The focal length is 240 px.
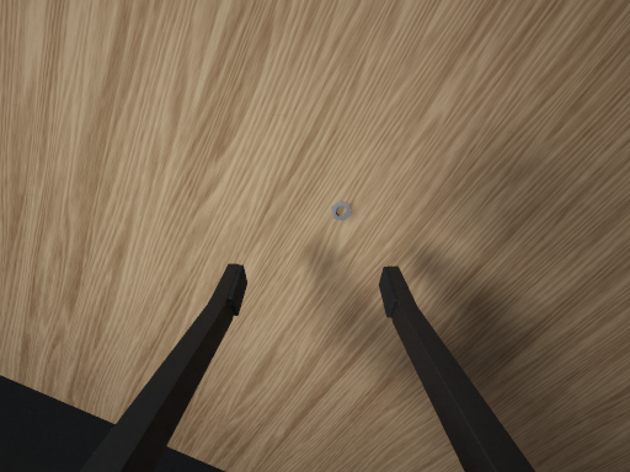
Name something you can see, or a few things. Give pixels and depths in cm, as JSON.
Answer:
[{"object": "nut", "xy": [341, 204], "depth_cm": 17.5}]

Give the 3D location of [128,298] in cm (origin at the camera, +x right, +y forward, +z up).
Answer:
(-17.4, 22.9, -5.8)

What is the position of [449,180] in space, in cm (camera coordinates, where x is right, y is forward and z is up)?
(9.3, 17.0, 3.9)

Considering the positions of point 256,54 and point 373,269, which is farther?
point 373,269

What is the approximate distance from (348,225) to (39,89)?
23.8 centimetres

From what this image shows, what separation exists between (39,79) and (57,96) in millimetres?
14

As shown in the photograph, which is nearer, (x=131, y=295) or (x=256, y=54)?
(x=256, y=54)

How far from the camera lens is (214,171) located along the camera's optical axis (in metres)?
0.181

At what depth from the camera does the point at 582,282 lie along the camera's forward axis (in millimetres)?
187

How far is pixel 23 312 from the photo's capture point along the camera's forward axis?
246 mm

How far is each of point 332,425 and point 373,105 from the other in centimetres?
31.2

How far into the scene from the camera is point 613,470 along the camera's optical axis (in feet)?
0.839

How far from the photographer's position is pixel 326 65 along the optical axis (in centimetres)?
15.2

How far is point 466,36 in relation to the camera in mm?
142

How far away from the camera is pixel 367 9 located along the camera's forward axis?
141 millimetres

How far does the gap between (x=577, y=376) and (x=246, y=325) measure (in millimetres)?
301

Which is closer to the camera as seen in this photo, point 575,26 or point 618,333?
point 575,26

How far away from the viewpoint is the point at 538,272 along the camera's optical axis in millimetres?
188
